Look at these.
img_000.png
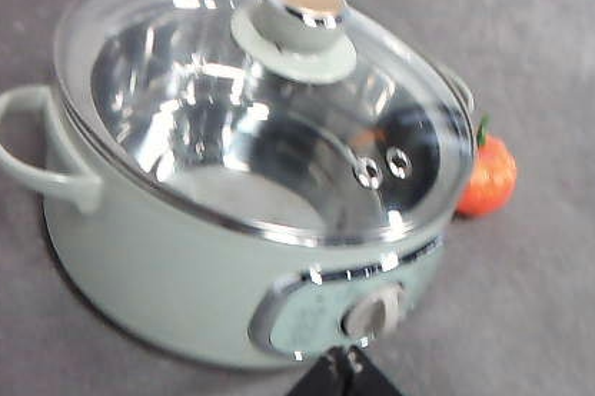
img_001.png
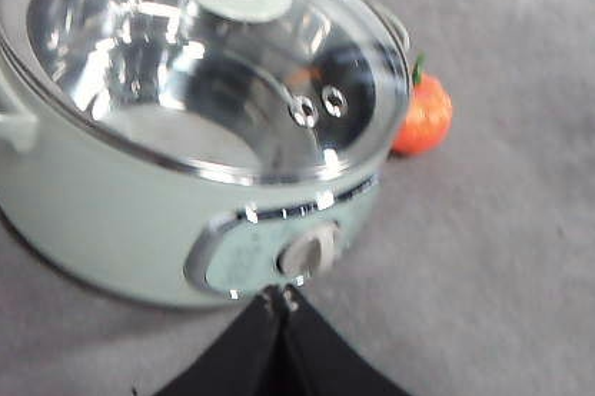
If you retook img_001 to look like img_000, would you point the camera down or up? Up
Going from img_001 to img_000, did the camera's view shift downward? No
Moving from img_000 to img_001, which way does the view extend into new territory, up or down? Down
